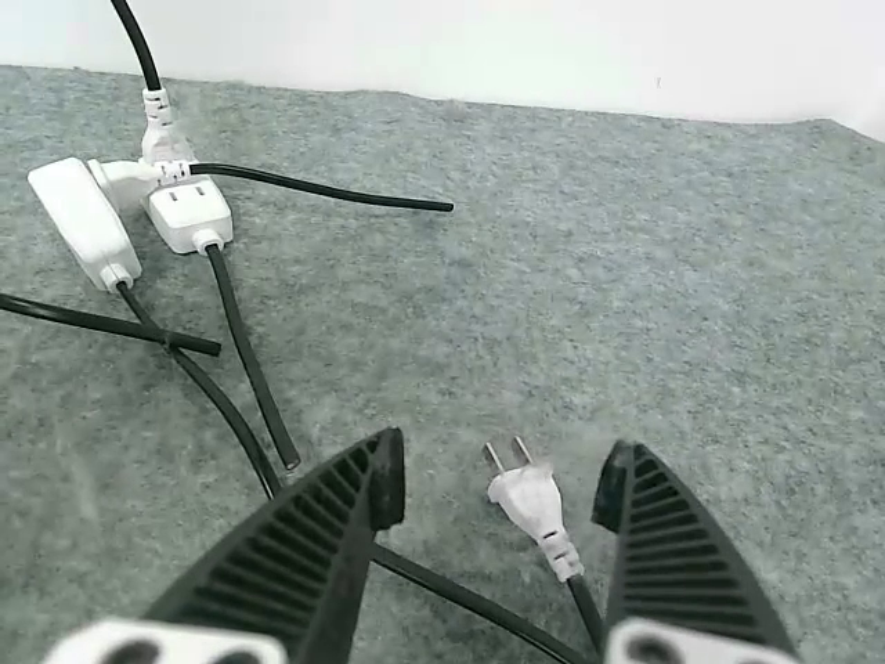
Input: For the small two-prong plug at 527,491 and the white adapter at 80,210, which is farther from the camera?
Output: The white adapter.
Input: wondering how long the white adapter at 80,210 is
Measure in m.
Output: 0.054 meters.
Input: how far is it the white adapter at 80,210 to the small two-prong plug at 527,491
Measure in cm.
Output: 19.6 centimeters.
